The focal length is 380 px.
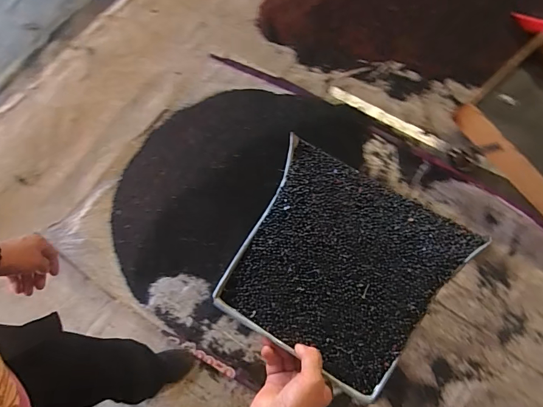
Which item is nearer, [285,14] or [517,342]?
[517,342]

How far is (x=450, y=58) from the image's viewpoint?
1503 millimetres

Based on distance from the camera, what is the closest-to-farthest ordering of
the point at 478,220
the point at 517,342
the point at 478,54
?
1. the point at 517,342
2. the point at 478,220
3. the point at 478,54

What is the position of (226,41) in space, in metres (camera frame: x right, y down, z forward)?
(-0.185, -0.670, 1.568)

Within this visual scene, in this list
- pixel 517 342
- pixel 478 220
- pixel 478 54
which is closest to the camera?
pixel 517 342

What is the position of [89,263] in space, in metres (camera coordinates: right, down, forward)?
(-0.579, 0.191, 1.223)

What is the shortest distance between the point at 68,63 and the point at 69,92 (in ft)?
0.426

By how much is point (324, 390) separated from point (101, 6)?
1.745m

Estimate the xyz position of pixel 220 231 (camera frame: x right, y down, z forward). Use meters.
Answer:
(-0.168, 0.094, 1.258)

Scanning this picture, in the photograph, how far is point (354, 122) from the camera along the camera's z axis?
145.4 cm

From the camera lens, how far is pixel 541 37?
4.127 feet

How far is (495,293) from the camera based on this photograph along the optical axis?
1.223 metres

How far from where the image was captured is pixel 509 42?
4.773 feet

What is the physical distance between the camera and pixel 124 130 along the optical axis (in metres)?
1.418

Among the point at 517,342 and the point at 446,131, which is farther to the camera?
the point at 446,131

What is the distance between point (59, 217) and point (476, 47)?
5.488 feet

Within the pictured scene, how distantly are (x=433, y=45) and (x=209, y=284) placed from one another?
1.269m

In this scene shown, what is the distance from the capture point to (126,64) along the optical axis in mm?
1531

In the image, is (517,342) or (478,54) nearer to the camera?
(517,342)

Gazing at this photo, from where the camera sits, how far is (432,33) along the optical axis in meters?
1.499

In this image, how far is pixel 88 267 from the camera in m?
1.220

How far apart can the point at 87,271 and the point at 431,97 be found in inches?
55.32

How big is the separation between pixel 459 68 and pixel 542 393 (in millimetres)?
1187
